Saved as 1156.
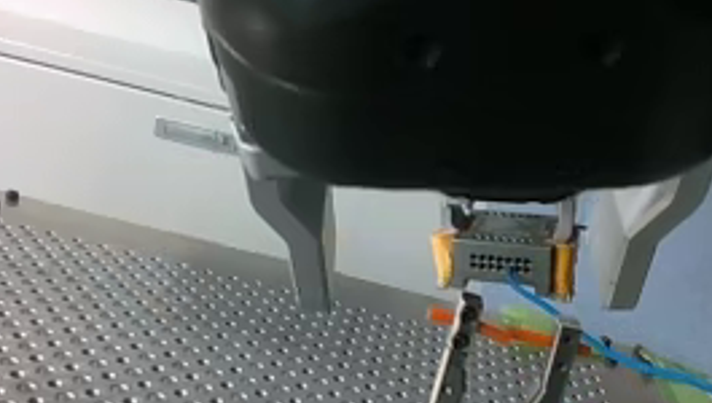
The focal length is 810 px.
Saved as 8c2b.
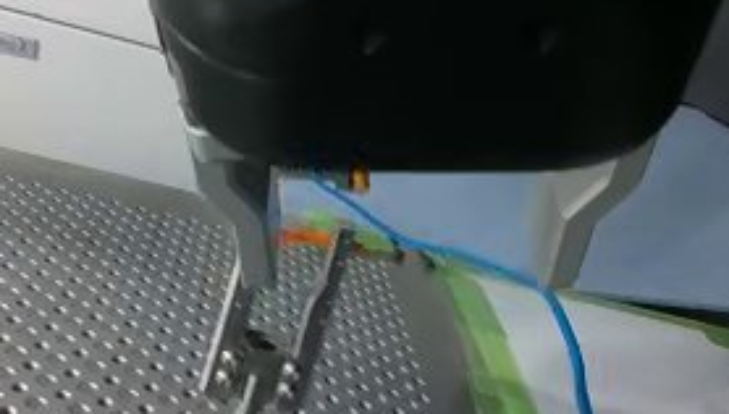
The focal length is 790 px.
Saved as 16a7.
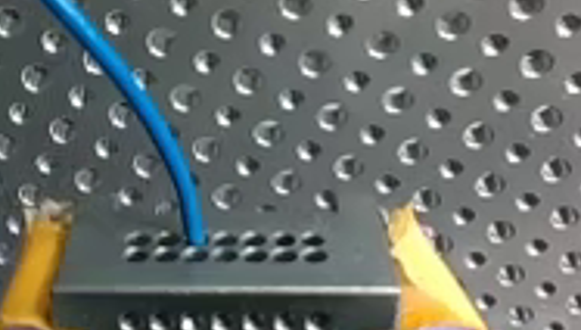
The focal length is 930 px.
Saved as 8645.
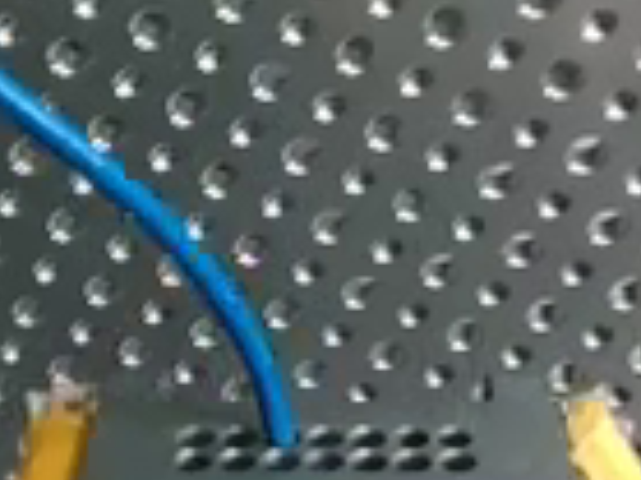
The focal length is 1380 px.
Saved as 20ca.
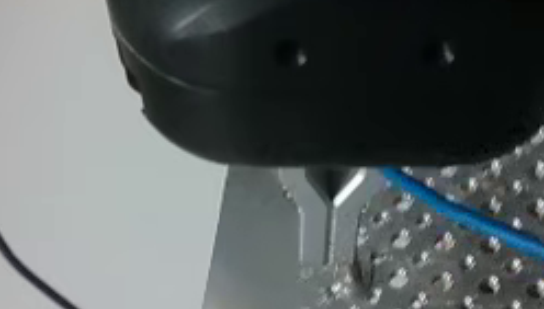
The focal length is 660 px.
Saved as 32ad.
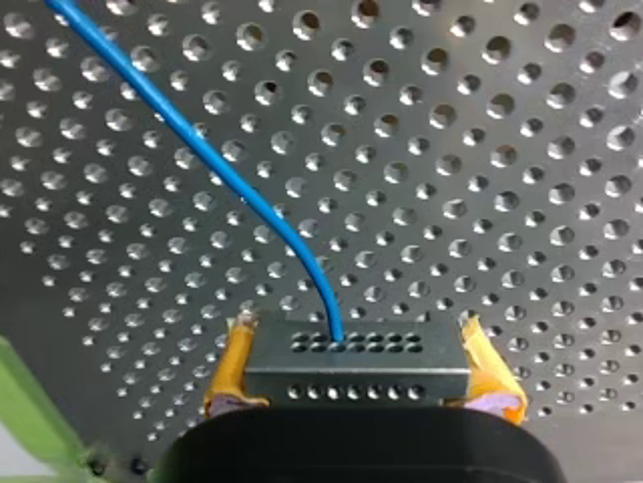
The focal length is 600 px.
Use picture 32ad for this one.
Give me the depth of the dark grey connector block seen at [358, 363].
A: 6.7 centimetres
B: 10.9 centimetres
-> B
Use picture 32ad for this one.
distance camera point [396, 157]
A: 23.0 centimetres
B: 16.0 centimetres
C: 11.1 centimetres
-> A
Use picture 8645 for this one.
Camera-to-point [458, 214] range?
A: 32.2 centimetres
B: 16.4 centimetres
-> A
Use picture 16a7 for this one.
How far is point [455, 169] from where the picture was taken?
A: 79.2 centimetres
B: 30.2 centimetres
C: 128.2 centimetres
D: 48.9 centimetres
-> B
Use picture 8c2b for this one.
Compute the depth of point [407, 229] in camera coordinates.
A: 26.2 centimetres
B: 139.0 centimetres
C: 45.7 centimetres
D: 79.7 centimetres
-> D
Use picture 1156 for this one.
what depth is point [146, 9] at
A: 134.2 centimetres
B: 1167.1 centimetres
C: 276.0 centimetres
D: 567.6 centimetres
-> A
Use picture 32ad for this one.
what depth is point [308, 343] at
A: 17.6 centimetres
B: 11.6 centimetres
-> B
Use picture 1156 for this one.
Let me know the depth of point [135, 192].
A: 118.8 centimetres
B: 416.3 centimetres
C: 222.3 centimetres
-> A
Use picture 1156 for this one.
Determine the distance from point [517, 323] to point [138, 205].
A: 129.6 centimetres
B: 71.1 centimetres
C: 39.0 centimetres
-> B
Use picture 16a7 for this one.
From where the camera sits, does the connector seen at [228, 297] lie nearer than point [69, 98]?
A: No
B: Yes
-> B
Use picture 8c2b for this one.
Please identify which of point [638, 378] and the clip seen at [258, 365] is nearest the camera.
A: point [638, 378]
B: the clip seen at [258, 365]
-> B
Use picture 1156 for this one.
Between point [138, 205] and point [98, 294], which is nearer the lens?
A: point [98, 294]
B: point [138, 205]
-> A
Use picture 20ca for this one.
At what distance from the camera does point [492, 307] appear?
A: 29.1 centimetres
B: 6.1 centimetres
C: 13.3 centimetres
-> A
